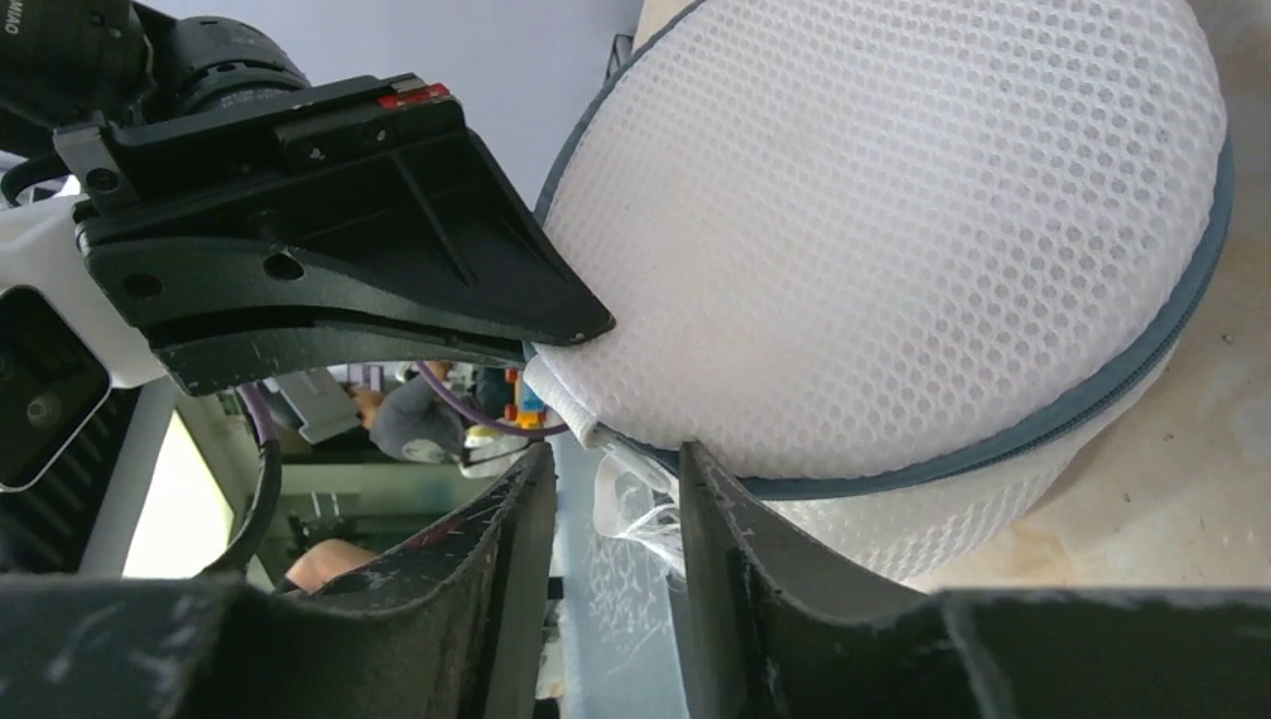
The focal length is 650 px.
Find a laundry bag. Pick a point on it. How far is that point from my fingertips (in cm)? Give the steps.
Where the fingertips would meet: pixel (618, 453), depth ≈ 14.9 cm
Laundry bag: pixel (885, 208), depth ≈ 14.3 cm
Forward = object depth − fingertip depth = 14.3 − 14.9 = -0.6 cm
Right of the fingertips ≈ 5.9 cm
Down from the fingertips ≈ -5.5 cm
Total distance = √(forward² + right² + down²) = √((-0.6)² + 5.9² + (-5.5)²) = 8.1 cm
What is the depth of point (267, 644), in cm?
3.4
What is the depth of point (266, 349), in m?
0.177
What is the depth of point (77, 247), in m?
0.165
